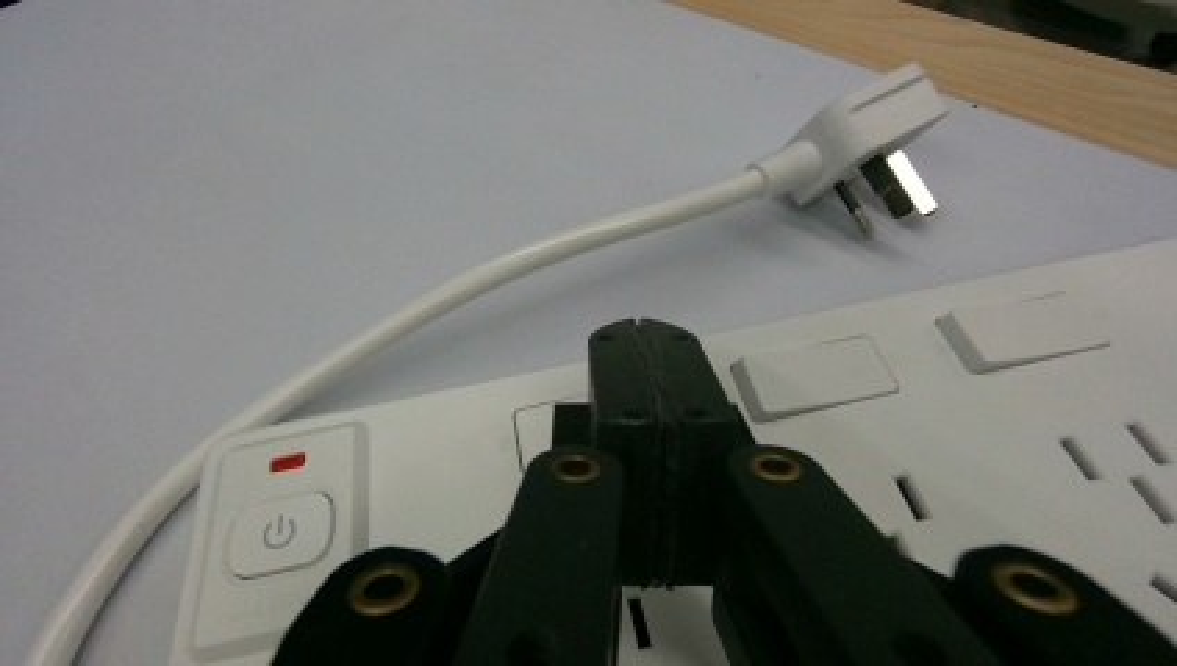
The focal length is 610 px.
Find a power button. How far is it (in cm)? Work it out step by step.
Pixel: (278, 542)
Endpoints: (228, 547), (331, 524)
Apparent span = sqrt((331 - 228)**2 + (547 - 524)**2) = 106 px
Actual span ~ 1.8 cm
Depth = focal length * actual span / apparent span = 610 * 1.8 / 106 = 10.4 cm
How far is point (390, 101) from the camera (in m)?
0.231
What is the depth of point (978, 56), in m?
0.252
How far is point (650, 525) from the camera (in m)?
0.077
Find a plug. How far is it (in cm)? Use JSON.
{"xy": [848, 142], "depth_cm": 15.1}
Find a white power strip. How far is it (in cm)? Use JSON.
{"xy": [975, 395], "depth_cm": 11.4}
